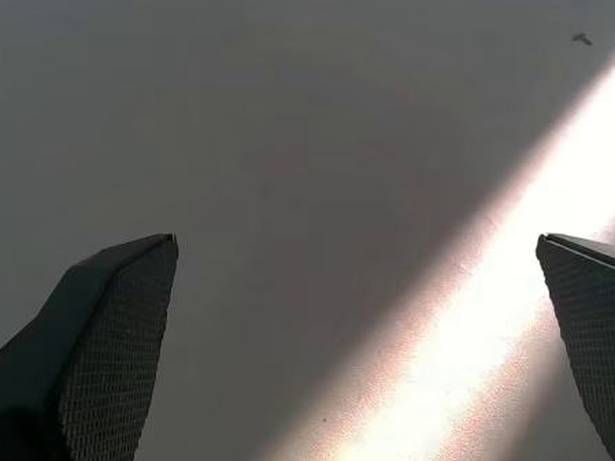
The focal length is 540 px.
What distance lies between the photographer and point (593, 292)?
0.085m

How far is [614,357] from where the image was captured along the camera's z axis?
7.9 cm

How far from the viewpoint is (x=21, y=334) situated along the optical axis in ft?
0.219

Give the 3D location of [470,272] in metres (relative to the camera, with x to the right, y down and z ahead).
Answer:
(0.048, 0.013, 0.161)

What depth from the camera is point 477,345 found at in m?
0.146

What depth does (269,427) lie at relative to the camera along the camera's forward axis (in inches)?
5.25

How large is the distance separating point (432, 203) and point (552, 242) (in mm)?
78

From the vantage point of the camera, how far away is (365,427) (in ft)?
0.438

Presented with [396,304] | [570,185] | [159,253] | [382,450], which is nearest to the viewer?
[159,253]

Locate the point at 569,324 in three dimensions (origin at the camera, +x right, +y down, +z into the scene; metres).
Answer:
(0.045, 0.016, 0.093)

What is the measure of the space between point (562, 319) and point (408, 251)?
0.236 ft

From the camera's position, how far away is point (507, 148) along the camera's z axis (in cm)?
19.2

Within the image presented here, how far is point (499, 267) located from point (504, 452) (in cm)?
5.4

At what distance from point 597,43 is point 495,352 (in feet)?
0.533

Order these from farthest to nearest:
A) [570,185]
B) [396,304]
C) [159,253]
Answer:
[570,185], [396,304], [159,253]

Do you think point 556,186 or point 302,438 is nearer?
point 302,438

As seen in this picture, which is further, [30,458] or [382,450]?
[382,450]

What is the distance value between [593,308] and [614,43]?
195mm

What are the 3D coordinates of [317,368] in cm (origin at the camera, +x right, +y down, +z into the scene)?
(0.3, 3.6, 14.3)

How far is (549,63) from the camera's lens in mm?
223

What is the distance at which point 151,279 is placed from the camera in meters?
0.090

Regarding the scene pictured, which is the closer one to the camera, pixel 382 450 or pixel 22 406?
pixel 22 406

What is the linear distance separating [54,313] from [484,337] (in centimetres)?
11.4
